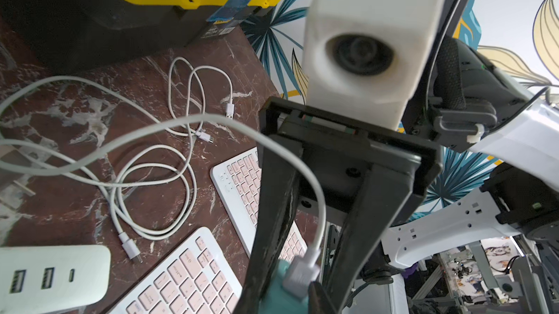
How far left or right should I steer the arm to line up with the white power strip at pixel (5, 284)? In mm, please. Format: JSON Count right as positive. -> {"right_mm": -171}
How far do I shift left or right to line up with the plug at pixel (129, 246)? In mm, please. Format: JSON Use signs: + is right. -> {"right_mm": -145}
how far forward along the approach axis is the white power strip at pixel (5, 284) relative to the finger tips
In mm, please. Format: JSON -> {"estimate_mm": 35}
